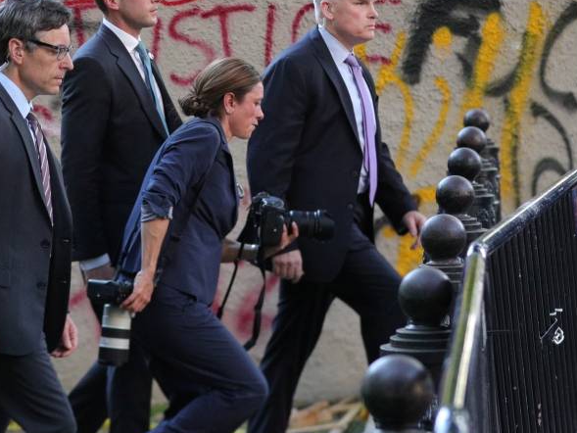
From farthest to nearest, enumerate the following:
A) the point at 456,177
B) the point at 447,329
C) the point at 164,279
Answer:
the point at 164,279 → the point at 456,177 → the point at 447,329

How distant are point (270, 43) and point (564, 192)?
385 cm

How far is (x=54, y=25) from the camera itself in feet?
18.2

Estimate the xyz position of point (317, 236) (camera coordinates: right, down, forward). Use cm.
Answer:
(11, 8, 674)

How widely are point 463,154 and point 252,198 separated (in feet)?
5.34

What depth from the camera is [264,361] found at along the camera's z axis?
747 cm

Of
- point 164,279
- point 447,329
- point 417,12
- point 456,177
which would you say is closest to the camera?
point 447,329

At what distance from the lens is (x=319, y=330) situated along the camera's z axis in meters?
7.39

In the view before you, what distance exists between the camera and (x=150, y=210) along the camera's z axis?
19.7ft

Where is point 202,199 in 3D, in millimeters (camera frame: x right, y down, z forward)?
(-300, -60, 6196)

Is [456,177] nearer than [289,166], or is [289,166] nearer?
[456,177]

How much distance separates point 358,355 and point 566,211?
3967 millimetres

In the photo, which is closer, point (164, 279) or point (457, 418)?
point (457, 418)

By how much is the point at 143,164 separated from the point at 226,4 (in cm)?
212

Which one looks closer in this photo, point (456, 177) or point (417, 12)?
point (456, 177)

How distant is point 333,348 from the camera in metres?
8.88

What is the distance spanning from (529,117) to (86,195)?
2885mm

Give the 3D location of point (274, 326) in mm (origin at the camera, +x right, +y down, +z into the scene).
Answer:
(-57, 457, 7418)

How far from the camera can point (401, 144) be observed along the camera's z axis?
875 cm

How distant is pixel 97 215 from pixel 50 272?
3.41 ft

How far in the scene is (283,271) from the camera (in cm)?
692

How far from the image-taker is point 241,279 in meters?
8.87

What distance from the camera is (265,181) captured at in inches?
274
